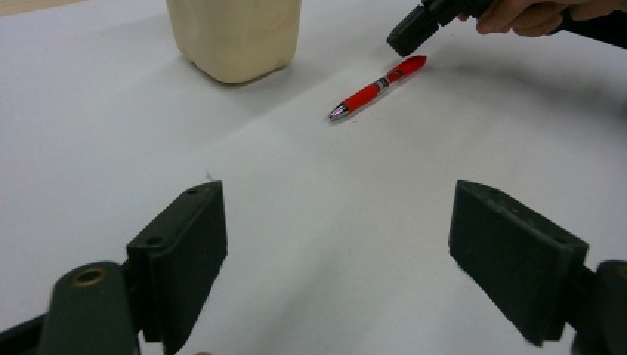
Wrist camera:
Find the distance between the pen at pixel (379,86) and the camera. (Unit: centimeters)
27.0

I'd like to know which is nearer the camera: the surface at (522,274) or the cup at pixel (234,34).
surface at (522,274)

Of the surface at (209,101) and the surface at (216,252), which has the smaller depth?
surface at (216,252)

